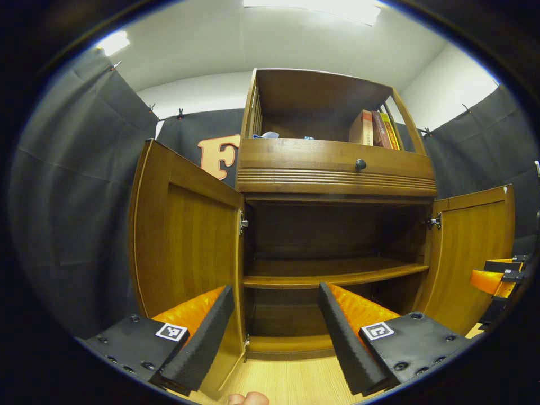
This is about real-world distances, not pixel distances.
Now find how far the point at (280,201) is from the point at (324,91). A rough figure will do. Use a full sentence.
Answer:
From the point at (324,91) to the point at (280,201) it is 65cm.
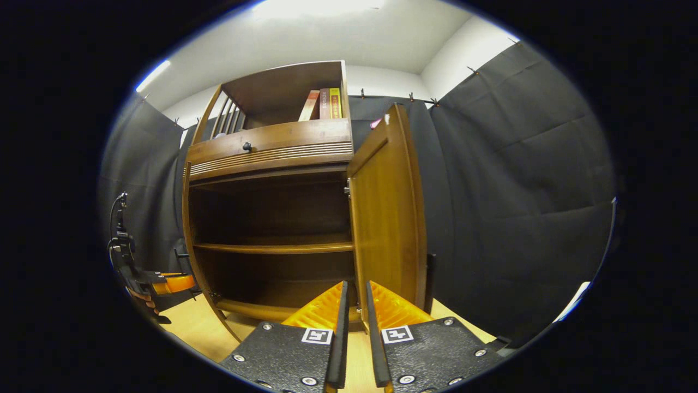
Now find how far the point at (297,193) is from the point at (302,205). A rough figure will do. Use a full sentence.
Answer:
From the point at (302,205) to the point at (297,193) it is 7cm.
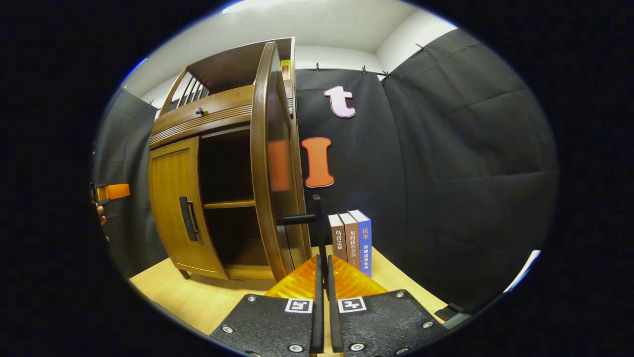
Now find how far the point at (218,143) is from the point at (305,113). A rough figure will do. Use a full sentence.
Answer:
From the point at (305,113) to the point at (218,143) it is 65cm.
